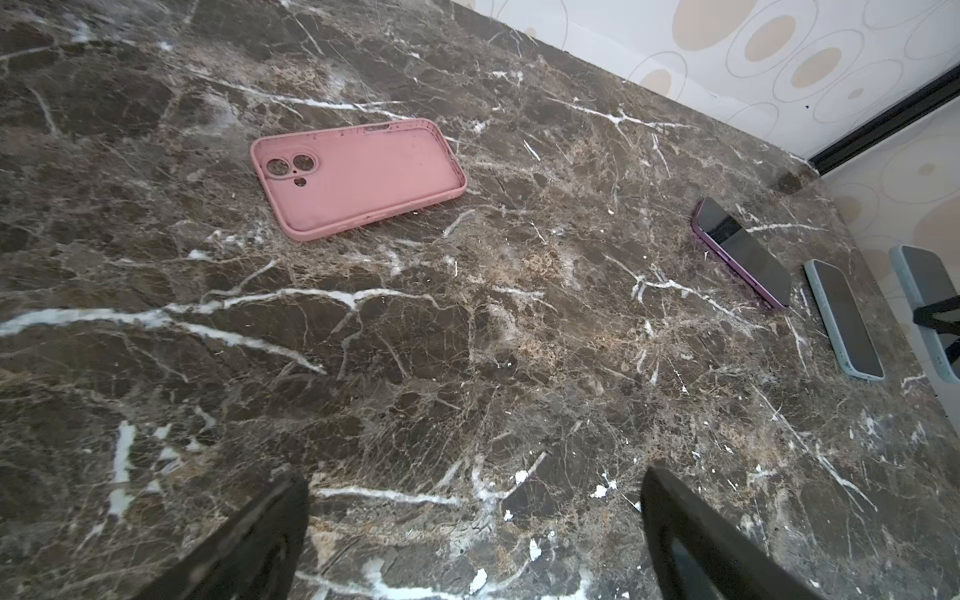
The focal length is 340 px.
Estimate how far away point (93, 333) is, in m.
0.171
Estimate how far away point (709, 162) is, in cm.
48.1
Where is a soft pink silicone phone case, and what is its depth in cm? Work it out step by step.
Location: (385, 169)
Edge pixels: (266, 195), (446, 141)
Apparent size = √((446 - 266)² + (195 - 141)²) = 188 px
True size ≈ 15.2 cm
Distance from the camera = focal length · true size / apparent size = 340 · 15.2 / 188 = 27.5 cm
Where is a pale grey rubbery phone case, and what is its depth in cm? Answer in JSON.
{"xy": [825, 309], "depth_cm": 43.1}
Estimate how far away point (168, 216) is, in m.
0.203
